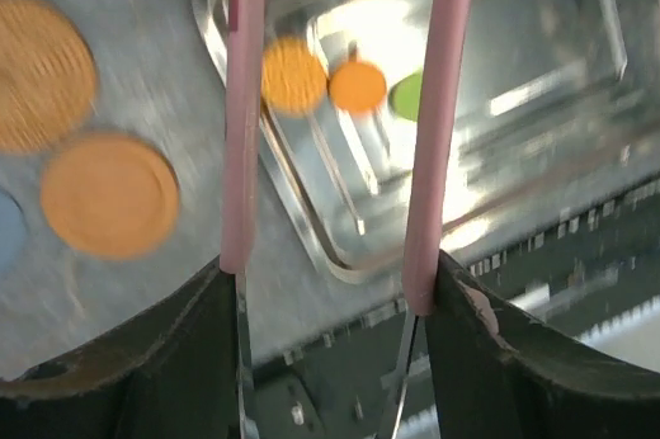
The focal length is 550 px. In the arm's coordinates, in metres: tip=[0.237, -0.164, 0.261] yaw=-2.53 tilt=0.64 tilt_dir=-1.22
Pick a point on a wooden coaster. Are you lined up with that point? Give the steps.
Wooden coaster: at (8, 66)
Going straight down, the gripper lands at: (268, 121)
Error right in the image ~ -0.161 m
Error up in the image ~ 0.042 m
Image right, in the arm's axes = (cos(yaw), sin(yaw)) = (cos(-2.53), sin(-2.53)) = (-0.819, -0.574)
Image up, in the arm's axes = (-sin(yaw), cos(yaw)) = (0.574, -0.819)
Move = error right * image right + error up * image up = -0.161 * (-0.819, -0.574) + 0.042 * (0.574, -0.819) = (0.156, 0.058) m
Target = tip + move = (0.237, -0.164) + (0.156, 0.058) = (0.393, -0.106) m
Distance to move = sqrt(0.156**2 + 0.058**2) = 0.166 m
Lined up (within 0.02 m)? 0.166 >= 0.02, so no
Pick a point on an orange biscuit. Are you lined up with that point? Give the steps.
Orange biscuit: at (296, 78)
Going straight down, the gripper lands at: (268, 121)
Error right in the image ~ 0.019 m
Error up in the image ~ 0.031 m
Image right, in the arm's axes = (cos(yaw), sin(yaw)) = (cos(-2.53), sin(-2.53)) = (-0.819, -0.574)
Image up, in the arm's axes = (-sin(yaw), cos(yaw)) = (0.574, -0.819)
Move = error right * image right + error up * image up = 0.019 * (-0.819, -0.574) + 0.031 * (0.574, -0.819) = (0.002, -0.036) m
Target = tip + move = (0.237, -0.164) + (0.002, -0.036) = (0.239, -0.200) m
Distance to move = sqrt(0.002**2 + (-0.036)**2) = 0.036 m
Lined up (within 0.02 m)? 0.036 >= 0.02, so no
